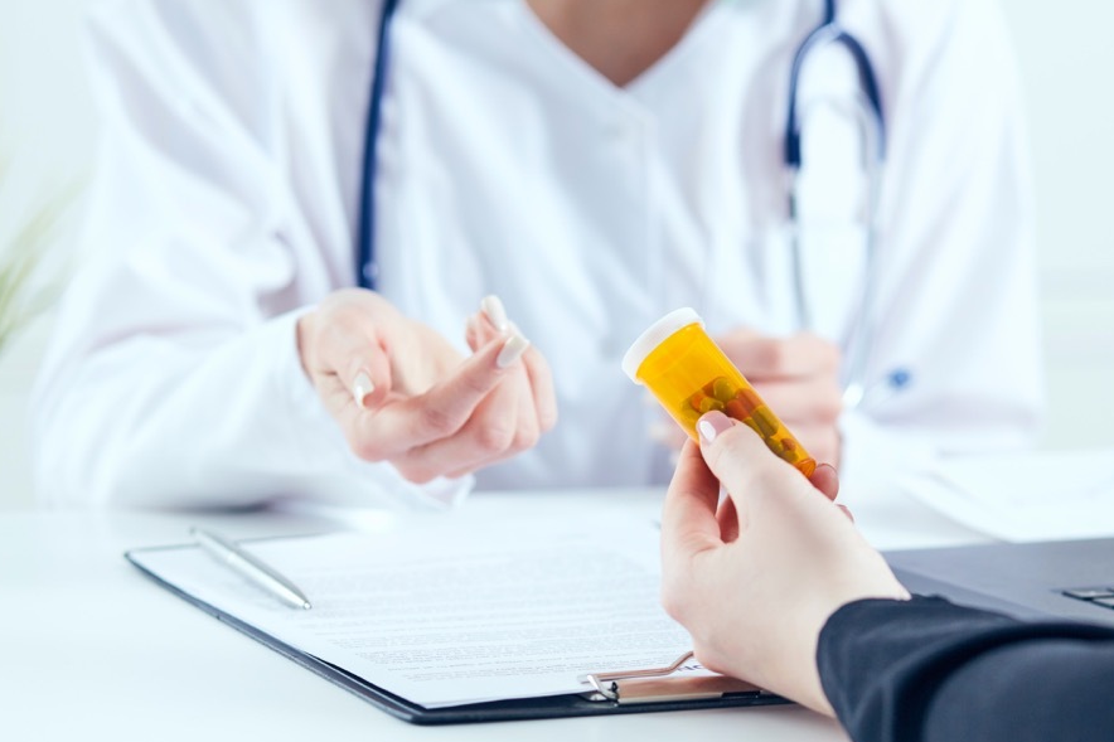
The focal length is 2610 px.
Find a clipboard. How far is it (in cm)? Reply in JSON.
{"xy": [533, 708], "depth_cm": 93.1}
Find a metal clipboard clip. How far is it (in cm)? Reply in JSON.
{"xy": [664, 685], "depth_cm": 95.0}
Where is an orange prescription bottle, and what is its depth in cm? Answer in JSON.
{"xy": [703, 383], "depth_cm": 99.9}
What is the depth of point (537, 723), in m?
0.927
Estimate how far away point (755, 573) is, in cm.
90.7
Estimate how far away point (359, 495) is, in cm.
138.0
